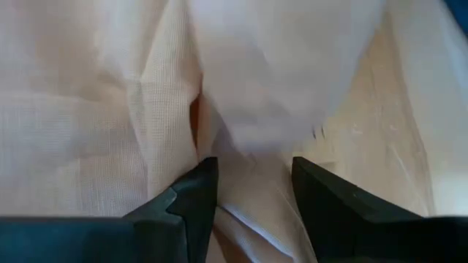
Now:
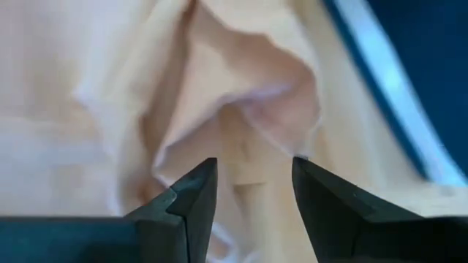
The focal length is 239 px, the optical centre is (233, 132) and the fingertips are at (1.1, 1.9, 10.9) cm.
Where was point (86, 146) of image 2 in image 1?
[119, 126]
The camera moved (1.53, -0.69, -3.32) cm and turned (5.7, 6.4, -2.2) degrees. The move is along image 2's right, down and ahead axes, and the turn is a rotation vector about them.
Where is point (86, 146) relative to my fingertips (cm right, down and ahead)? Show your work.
Match in image 1: (119, 126)
Lens distortion: small
Corrected for the turn = (119, 126) rotated by (-5.7, -6.4, 2.2) degrees = (84, 145)
Parallax in x = 84 − 86 = -2 px, too small to triangulate
Depth ≈ 13.1 cm
Right of the camera = (x − centre x) × depth / focal length = (86 − 233) × 13.1 / 239 = -8.1 cm
Down from the camera = (y − centre y) × depth / focal length = (146 − 132) × 13.1 / 239 = 0.8 cm
Offset = (right, down, depth) − fingertips = (-8.1, 0.8, 13.1) − (1.1, 1.9, 10.9) = (-9.2, -1.1, 2.2) cm
Between the fingers? no
